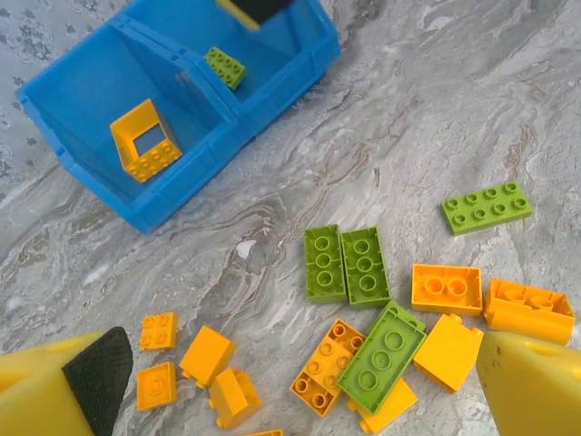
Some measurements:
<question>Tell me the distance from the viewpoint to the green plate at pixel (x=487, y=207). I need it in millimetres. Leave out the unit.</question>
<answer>297</answer>
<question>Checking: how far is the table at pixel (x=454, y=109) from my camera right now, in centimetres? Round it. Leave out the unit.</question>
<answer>37</answer>
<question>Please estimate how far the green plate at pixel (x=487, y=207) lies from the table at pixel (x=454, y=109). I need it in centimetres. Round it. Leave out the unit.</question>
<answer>13</answer>
